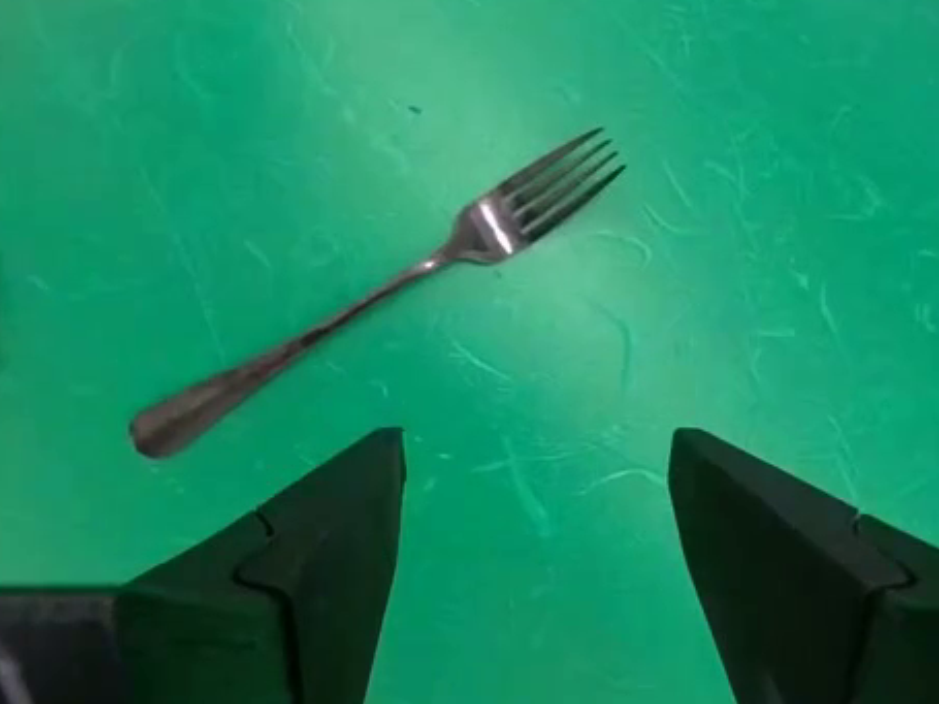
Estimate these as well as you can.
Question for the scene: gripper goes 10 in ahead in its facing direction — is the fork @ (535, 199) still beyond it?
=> No
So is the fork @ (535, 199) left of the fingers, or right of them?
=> Right, no doubt.
